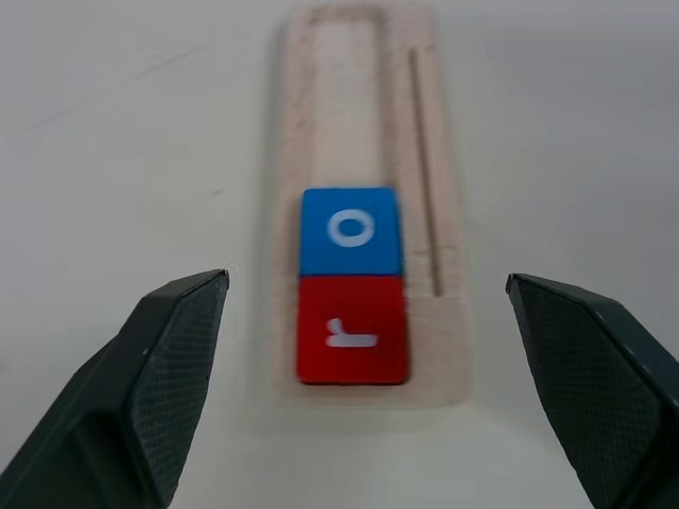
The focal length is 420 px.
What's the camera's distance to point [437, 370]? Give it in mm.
125

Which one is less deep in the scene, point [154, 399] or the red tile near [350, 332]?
point [154, 399]

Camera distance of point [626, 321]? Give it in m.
0.070

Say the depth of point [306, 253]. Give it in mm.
136

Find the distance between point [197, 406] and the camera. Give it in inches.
3.2

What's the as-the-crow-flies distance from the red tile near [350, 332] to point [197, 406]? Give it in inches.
2.1

